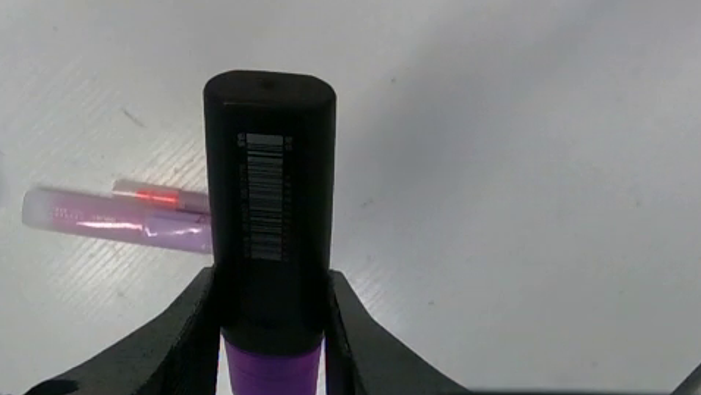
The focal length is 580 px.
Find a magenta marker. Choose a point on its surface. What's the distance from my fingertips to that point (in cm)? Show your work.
Where the fingertips would meet: pixel (274, 280), depth ≈ 14.9 cm
Magenta marker: pixel (120, 219), depth ≈ 34.3 cm
Forward = object depth − fingertip depth = 34.3 − 14.9 = 19.4 cm
Right of the fingertips ≈ -9.9 cm
Down from the fingertips ≈ -1.3 cm
Total distance = √(forward² + right² + down²) = √(19.4² + (-9.9)² + (-1.3)²) = 21.8 cm
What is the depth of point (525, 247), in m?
0.37
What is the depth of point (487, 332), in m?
0.37
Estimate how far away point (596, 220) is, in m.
0.37
